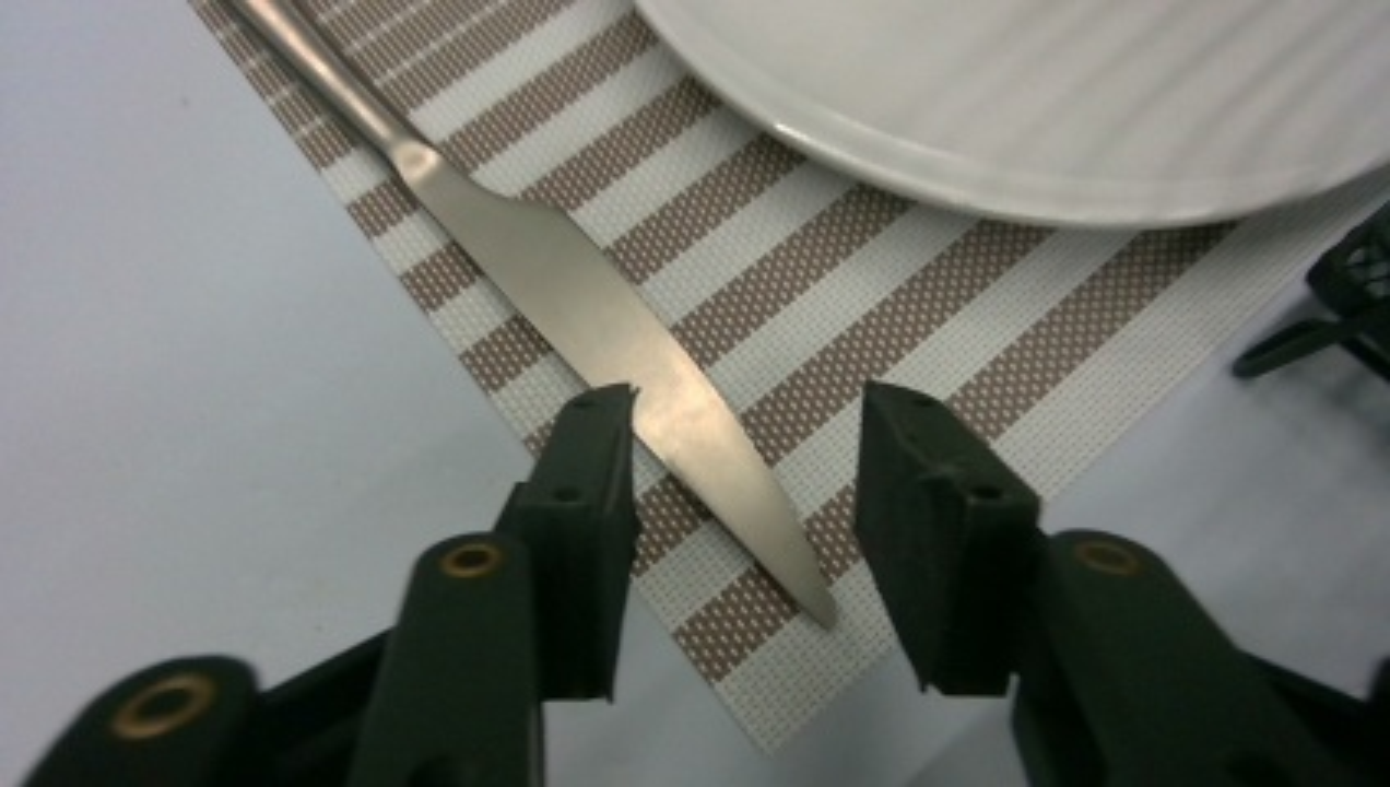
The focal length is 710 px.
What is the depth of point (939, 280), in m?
0.142
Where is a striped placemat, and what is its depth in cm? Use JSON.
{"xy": [824, 286], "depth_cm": 14.3}
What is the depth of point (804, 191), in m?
0.150
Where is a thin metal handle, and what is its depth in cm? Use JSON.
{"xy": [355, 90], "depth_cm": 15.7}
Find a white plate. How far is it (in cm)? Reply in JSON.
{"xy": [1093, 113], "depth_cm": 14.4}
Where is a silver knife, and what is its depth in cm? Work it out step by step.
Location: (549, 267)
Edges: (528, 316), (600, 249)
Size in the image = √((600 − 528)² + (316 − 249)²) = 98 px
True size ≈ 2.0 cm
Depth = focal length × true size ÷ size in the image = 710 × 2.0 ÷ 98 = 14.5 cm
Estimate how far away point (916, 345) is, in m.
0.139
